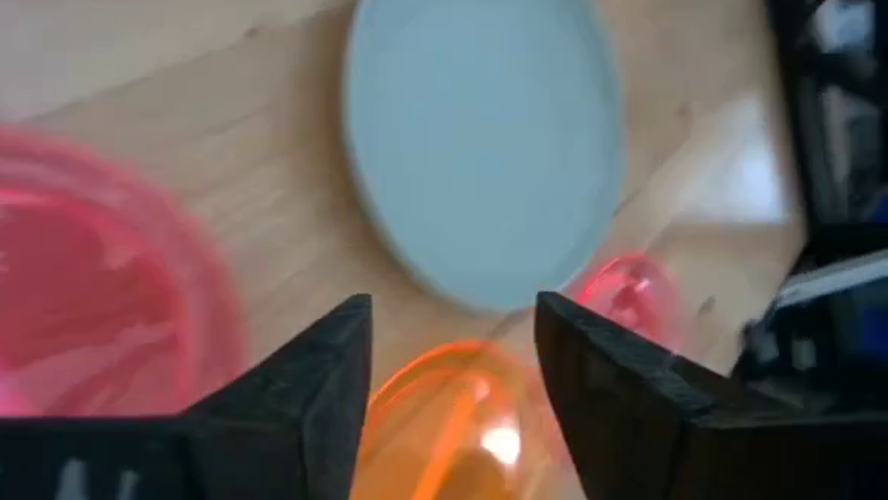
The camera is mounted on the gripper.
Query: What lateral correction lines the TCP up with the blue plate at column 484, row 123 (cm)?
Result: 3.0 cm right.
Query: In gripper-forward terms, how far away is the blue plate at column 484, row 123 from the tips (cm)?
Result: 17.4 cm.
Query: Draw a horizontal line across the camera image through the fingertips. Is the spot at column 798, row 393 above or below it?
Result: Below.
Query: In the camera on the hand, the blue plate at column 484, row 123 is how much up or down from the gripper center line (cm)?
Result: 2.1 cm up.
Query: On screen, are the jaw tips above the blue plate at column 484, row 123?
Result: No.
